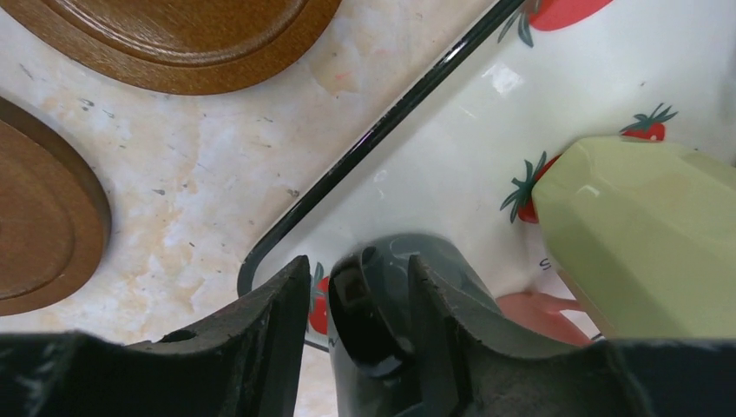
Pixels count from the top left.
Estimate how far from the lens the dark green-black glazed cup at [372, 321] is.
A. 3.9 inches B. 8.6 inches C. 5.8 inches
C.
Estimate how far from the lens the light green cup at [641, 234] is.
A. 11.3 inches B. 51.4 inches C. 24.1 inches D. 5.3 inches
D.
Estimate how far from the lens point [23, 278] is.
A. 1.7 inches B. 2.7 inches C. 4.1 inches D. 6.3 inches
D.
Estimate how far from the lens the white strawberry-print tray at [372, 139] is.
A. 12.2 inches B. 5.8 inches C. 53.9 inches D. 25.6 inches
B.
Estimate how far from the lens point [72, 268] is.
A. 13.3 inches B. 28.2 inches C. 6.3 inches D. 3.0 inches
C.
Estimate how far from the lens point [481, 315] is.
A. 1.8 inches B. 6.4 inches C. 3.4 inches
C.
